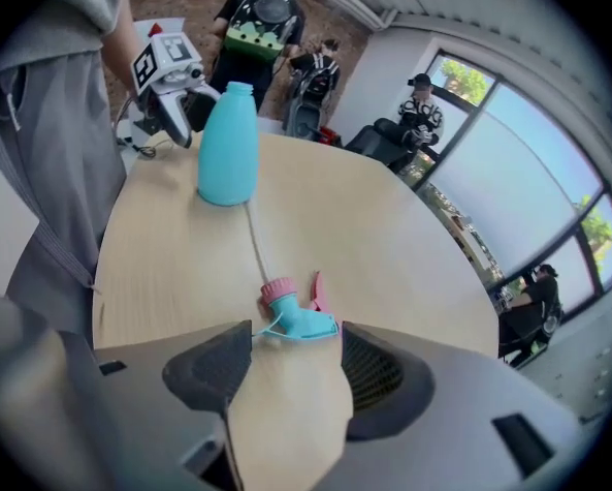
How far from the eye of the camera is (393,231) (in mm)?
351

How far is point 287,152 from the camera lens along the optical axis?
382mm

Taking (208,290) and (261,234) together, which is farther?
(261,234)

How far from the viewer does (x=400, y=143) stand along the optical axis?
1.072 m

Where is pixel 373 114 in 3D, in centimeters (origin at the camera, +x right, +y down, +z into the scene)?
(106.8, -202.3, 191.4)

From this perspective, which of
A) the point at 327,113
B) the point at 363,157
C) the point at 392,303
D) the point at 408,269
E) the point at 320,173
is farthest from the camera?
the point at 327,113

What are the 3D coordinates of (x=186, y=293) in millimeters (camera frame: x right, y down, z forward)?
(-112, 45, 120)

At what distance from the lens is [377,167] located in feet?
2.151

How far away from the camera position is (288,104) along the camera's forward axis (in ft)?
6.676

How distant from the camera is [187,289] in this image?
123 millimetres

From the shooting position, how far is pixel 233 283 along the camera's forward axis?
0.148 metres

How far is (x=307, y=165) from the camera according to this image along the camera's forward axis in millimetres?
373

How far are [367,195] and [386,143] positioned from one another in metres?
1.193

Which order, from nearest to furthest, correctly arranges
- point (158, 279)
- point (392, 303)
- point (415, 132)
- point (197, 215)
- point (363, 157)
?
point (158, 279), point (197, 215), point (392, 303), point (363, 157), point (415, 132)

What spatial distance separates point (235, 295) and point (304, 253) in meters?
0.102

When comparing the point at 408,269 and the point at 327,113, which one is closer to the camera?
the point at 408,269

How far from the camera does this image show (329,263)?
0.708ft

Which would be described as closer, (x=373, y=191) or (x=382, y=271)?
(x=382, y=271)

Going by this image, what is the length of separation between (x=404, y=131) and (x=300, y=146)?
119.9 cm

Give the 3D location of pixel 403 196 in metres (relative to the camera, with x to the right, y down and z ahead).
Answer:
(0.386, -0.191, 0.555)

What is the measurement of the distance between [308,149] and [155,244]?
1.554ft

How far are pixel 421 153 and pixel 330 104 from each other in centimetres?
172.6

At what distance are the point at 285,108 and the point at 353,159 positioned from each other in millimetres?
2476
